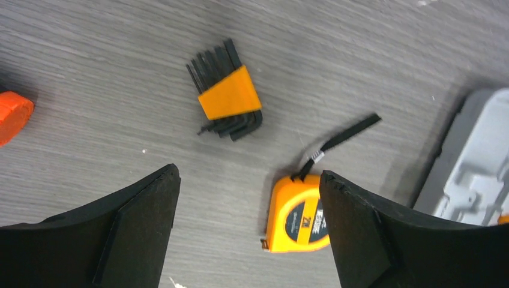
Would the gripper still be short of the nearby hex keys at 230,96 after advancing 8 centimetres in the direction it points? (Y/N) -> N
